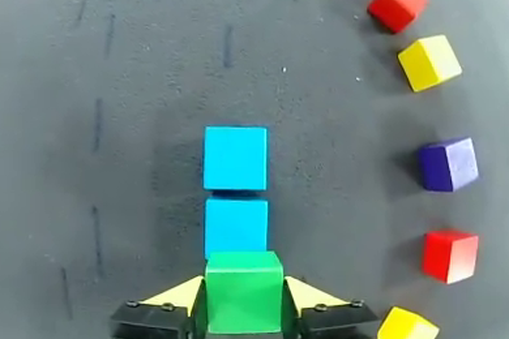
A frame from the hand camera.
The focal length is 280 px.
Operator: If this photo were flipped top-to-bottom, on which side would the purple cube @ <449, 164> appear, left or right?
Robot: Right.
Operator: Consider two statements: the purple cube @ <449, 164> is to the right of the green cube @ <244, 282>, and the purple cube @ <449, 164> is to the left of the green cube @ <244, 282>. Which statement holds, the first claim or the second claim?
Robot: The first claim.
Operator: If this image were projected onto a see-through screen, is the red cube @ <401, 1> on the left or right for viewers on the projector's side?
Robot: Right.
Operator: Reading the picture upward from its lower edge, which comes last, the red cube @ <401, 1> or the small light-blue plastic-looking cube @ <235, 150>?
Robot: The red cube.
Operator: Counting objects from the left edge of the photo, would the red cube @ <401, 1> be counted before the small light-blue plastic-looking cube @ <235, 150>?
Robot: No.
